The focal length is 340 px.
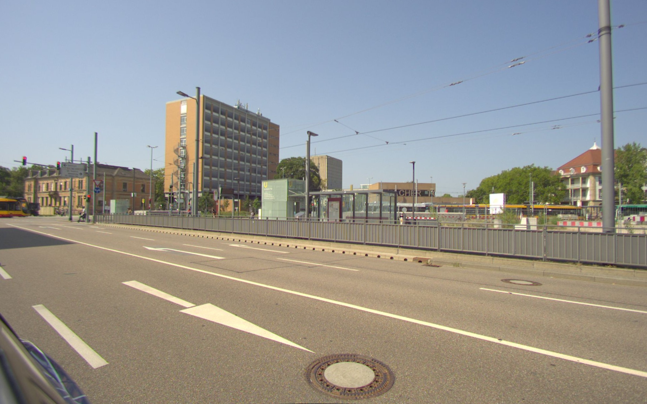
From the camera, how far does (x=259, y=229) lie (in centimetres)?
1676

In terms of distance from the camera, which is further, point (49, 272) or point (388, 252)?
point (388, 252)

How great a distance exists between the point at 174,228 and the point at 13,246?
10.3 m

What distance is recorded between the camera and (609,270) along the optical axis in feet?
26.0

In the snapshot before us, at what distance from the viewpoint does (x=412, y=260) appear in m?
10.7

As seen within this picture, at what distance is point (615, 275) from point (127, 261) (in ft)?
39.8

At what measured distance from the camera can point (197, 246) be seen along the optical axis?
1398 centimetres

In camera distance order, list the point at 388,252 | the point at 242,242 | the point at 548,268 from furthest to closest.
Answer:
the point at 242,242 > the point at 388,252 > the point at 548,268

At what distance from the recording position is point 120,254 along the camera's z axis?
10.5 m

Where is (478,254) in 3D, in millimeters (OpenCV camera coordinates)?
(4820, 1557, 10127)

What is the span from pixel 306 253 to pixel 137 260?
218 inches

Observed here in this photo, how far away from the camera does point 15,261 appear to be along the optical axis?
366 inches

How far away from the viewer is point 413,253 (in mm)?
11156

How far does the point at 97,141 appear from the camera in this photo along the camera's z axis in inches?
1364

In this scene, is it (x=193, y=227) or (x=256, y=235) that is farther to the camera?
(x=193, y=227)

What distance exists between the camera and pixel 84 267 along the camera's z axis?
27.4 feet

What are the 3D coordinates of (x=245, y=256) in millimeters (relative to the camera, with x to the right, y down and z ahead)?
(-2319, 1731, 10697)

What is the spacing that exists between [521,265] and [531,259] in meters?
0.30

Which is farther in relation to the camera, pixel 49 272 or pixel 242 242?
pixel 242 242

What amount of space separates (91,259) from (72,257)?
3.73 ft

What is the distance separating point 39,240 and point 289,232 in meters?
11.6

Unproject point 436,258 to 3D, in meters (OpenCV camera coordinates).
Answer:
(3.65, 1.74, 10.40)

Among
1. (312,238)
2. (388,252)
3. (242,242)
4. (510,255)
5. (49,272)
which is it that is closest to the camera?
(49,272)
